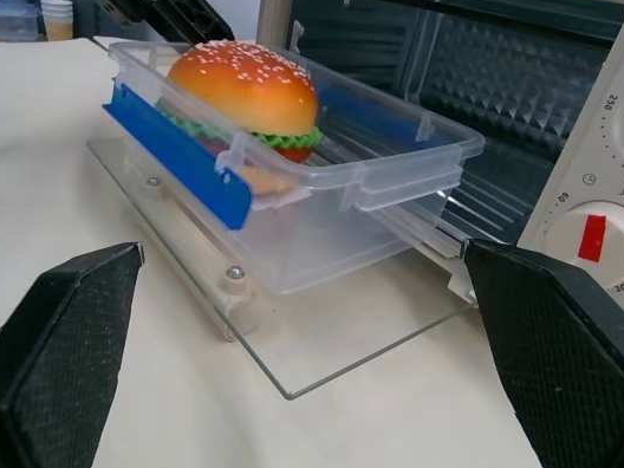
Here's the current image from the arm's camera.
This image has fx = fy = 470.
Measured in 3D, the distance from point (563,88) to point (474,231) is 0.195 m.
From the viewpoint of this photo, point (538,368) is 0.077 m away.
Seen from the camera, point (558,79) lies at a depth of 0.406 m.
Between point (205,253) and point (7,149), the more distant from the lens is point (7,149).
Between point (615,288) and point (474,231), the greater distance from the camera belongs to point (474,231).
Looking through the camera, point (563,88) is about 0.405 m away.
